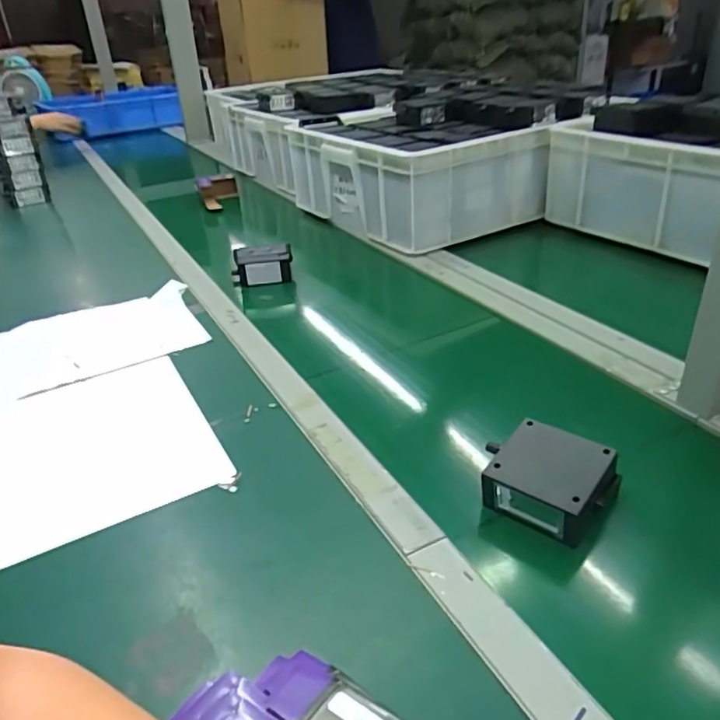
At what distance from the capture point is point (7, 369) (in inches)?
31.15

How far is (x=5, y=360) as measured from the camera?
819mm

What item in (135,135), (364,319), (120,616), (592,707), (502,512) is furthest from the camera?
(135,135)

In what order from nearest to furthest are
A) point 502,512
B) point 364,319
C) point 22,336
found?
point 502,512
point 22,336
point 364,319

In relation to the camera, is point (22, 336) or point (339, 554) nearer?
point (339, 554)

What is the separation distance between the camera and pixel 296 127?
1.233 meters

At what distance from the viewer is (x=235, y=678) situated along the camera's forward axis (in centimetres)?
39.6

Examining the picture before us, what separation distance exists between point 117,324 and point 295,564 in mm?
521

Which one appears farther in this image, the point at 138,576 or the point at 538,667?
the point at 138,576

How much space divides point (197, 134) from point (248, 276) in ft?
5.251

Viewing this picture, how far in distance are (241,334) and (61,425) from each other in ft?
0.834

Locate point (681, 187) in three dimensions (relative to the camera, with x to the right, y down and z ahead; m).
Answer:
(0.486, -0.260, 0.918)

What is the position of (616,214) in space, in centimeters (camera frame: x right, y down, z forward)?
(43.1, -24.3, 101.9)

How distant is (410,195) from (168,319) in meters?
0.434

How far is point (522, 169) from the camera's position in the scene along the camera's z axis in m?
1.105

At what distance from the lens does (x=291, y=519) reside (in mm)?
516

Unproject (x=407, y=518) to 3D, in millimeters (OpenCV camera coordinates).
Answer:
(40, 133, 512)

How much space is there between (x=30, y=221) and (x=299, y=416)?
1.145 meters

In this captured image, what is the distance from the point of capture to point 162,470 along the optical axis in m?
0.820

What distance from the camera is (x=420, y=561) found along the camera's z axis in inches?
18.63

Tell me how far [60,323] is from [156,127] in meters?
1.730

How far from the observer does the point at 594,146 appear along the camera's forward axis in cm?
101.0

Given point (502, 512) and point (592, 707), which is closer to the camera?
point (592, 707)
